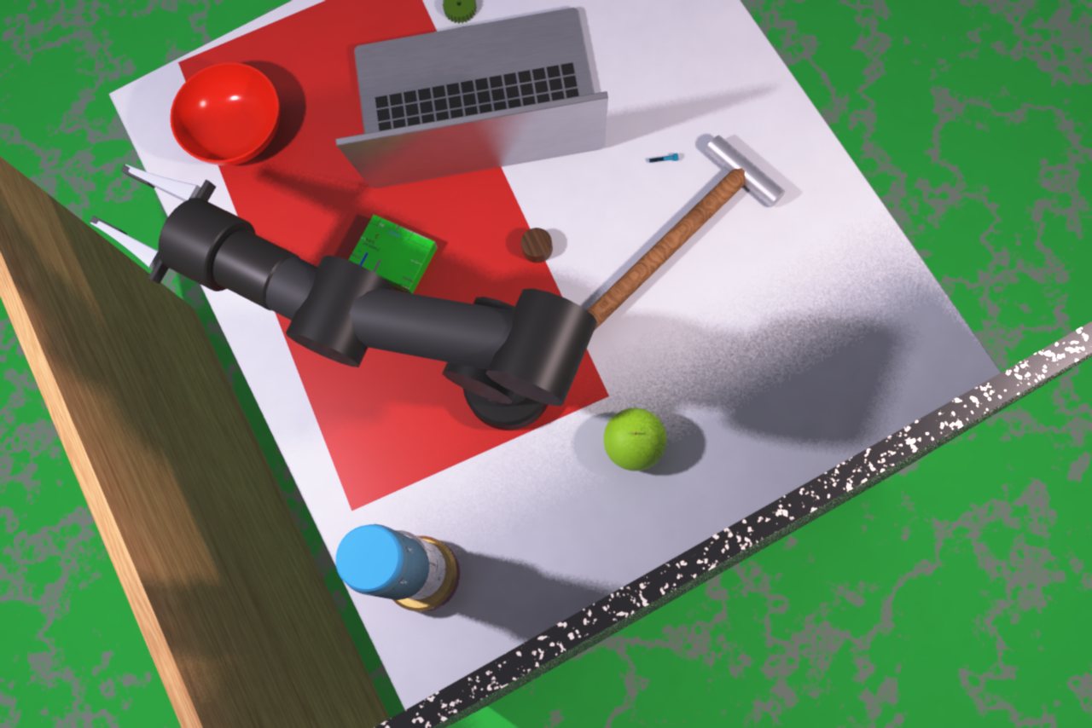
depth of the cylinder near [537, 245] (feet)	4.2
true distance the hammer near [691, 222] to the cylinder near [537, 245] (feet)	0.6
the gear near [459, 9] depth value (feet)	4.6
